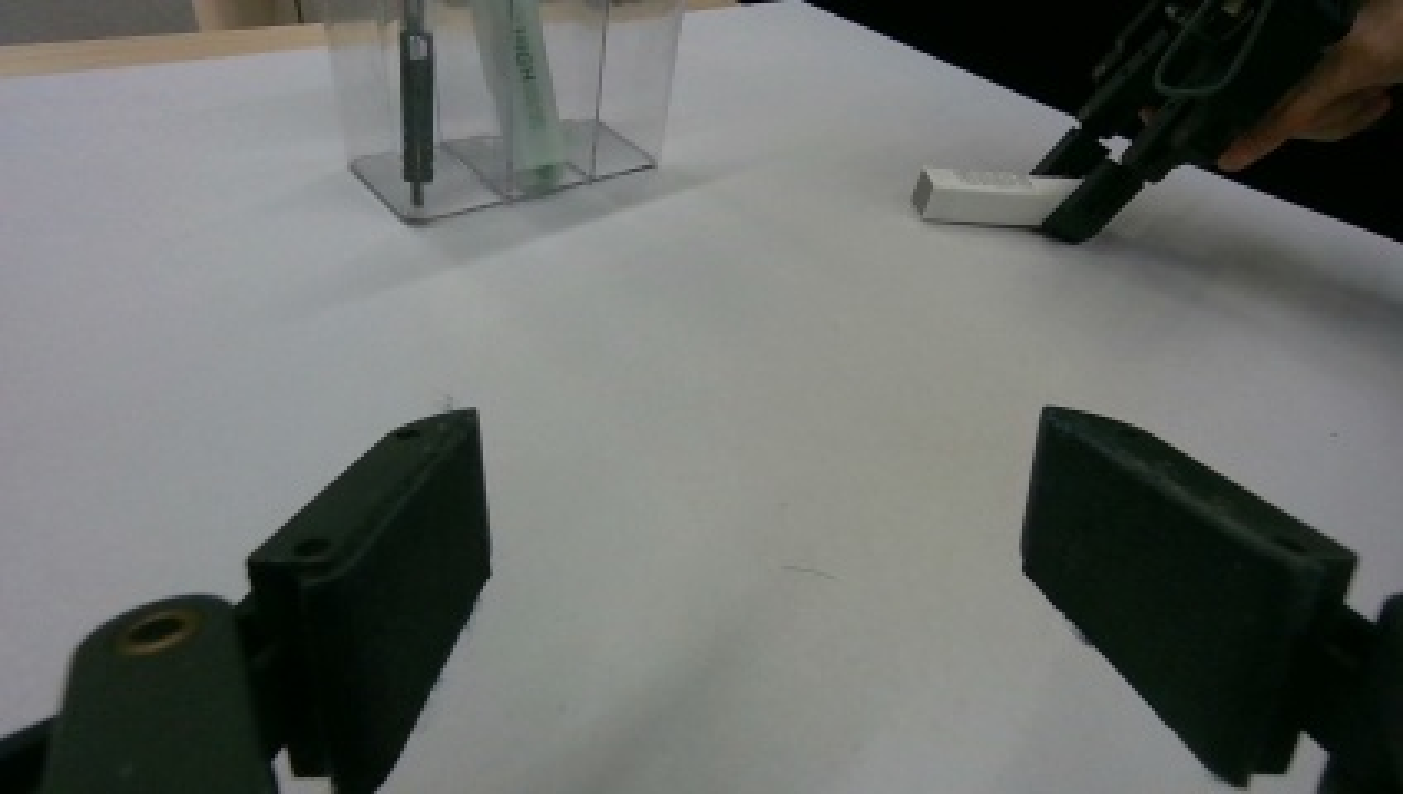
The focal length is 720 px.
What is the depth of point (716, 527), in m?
0.192
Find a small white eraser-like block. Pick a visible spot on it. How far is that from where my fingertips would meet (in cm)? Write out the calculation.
Where the fingertips would meet: at (762, 445), depth ≈ 11.4 cm
Small white eraser-like block: at (961, 196), depth ≈ 33.8 cm
Ahead = object depth - fingertip depth = 33.8 - 11.4 = 22.4 cm
Right of the fingertips ≈ 11.3 cm
Down from the fingertips ≈ -10.2 cm
Distance = √(ahead² + right² + down²) = √(22.4² + 11.3² + (-10.2)²) = 27.1 cm
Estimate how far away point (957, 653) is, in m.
0.177
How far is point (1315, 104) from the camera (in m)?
0.297
